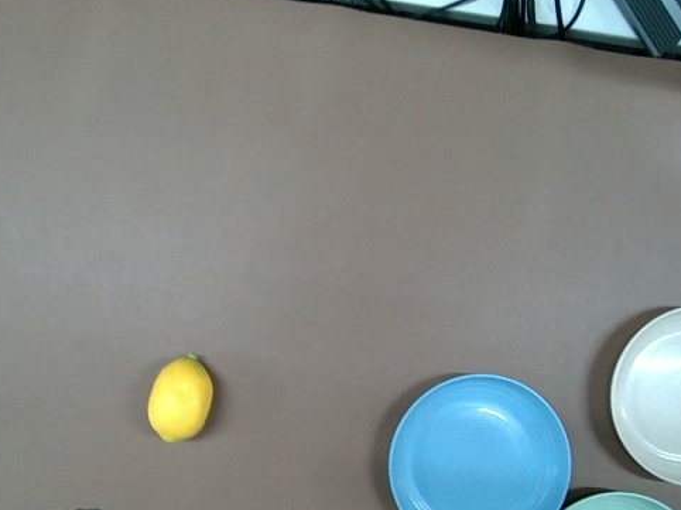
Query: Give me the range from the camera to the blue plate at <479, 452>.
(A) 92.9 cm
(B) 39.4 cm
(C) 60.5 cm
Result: (C) 60.5 cm
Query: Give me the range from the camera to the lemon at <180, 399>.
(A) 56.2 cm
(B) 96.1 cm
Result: (A) 56.2 cm
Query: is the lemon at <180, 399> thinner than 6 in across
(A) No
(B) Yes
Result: (B) Yes
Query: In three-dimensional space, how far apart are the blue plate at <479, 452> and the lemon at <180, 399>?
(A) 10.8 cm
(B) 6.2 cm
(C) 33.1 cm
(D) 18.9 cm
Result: (C) 33.1 cm
